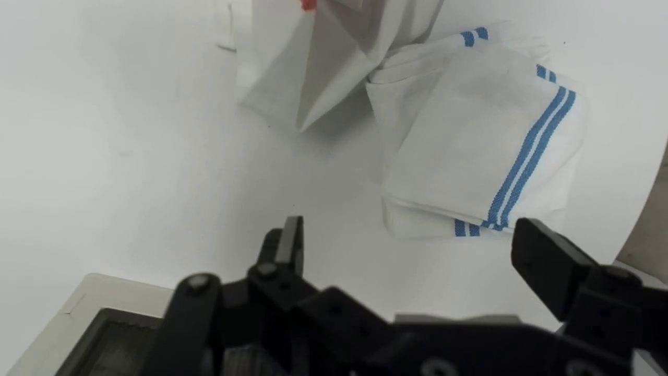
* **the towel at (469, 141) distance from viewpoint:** 35 cm
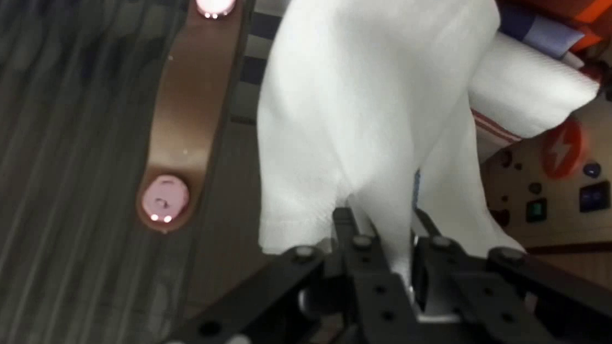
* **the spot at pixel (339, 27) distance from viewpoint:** 15 cm
